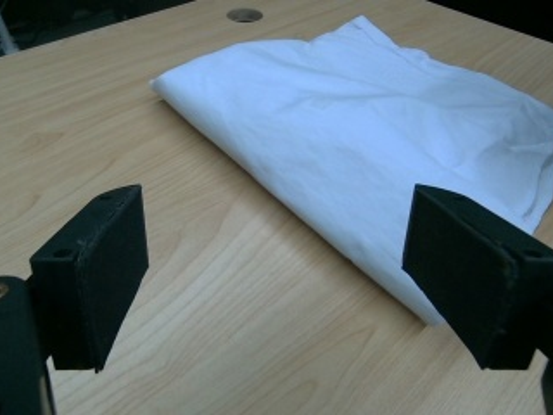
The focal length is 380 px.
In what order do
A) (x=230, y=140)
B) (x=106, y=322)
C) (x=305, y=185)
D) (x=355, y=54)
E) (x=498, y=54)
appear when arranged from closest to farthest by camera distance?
(x=106, y=322) < (x=305, y=185) < (x=230, y=140) < (x=355, y=54) < (x=498, y=54)

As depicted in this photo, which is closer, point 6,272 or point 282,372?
point 282,372

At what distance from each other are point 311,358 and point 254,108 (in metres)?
0.18

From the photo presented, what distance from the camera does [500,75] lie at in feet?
1.44

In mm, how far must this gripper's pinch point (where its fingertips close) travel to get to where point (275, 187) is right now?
157

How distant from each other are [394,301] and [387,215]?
2.12 inches

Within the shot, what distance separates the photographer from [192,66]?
325 millimetres

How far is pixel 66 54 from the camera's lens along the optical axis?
417 mm

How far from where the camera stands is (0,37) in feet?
5.25

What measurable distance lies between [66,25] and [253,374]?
227.1cm

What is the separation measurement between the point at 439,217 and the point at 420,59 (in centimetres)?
40.1

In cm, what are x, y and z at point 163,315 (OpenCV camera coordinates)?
(-6.8, 6.5, 21.9)

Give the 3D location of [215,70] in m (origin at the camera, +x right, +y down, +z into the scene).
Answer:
(-0.053, -0.119, 0.321)

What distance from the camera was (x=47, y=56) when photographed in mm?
413

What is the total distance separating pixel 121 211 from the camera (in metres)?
0.09

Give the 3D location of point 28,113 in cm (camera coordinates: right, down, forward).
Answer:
(-23.7, -9.0, 33.9)

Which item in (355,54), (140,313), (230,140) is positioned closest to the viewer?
(140,313)

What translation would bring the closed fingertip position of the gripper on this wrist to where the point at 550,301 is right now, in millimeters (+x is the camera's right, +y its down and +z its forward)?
(50, 10, -41)

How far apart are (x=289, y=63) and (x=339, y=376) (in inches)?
10.87

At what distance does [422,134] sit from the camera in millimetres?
296

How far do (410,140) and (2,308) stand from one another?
259mm

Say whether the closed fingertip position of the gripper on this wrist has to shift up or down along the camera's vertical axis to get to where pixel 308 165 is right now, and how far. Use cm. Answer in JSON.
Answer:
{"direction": "up", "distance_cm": 3.7}

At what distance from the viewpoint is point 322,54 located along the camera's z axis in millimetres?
415

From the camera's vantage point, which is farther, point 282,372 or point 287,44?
point 287,44

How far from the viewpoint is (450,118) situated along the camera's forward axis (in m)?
0.31

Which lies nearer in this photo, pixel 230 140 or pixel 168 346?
pixel 168 346

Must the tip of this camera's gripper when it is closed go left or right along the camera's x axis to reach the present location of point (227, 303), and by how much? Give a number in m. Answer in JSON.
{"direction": "left", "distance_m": 0.031}
